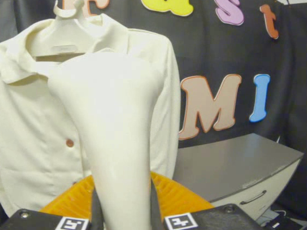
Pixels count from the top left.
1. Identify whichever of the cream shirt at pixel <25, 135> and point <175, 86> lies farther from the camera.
Point <175, 86>
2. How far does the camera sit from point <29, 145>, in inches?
10.4 in
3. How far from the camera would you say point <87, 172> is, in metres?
0.299 m
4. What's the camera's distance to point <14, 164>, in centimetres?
25.9 cm
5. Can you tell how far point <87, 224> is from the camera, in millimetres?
65 mm
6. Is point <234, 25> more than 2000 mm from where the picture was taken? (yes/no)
No
